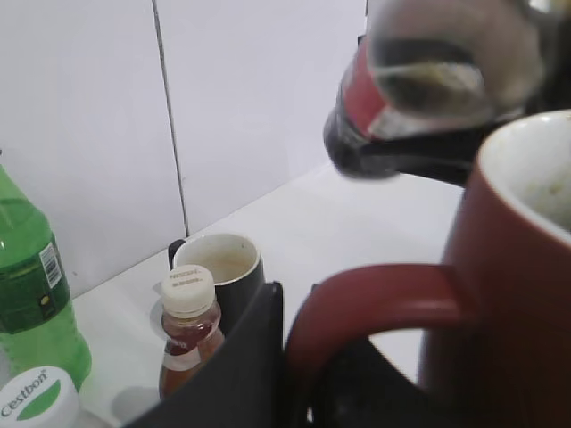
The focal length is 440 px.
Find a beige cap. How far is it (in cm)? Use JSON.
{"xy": [189, 296], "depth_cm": 26.8}
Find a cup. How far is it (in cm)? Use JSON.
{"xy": [492, 307], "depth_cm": 7.5}
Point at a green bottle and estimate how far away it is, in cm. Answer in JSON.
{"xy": [40, 334], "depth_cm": 33.7}
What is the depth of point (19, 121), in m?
0.40
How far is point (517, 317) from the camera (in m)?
0.07
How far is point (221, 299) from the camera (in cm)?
38.7
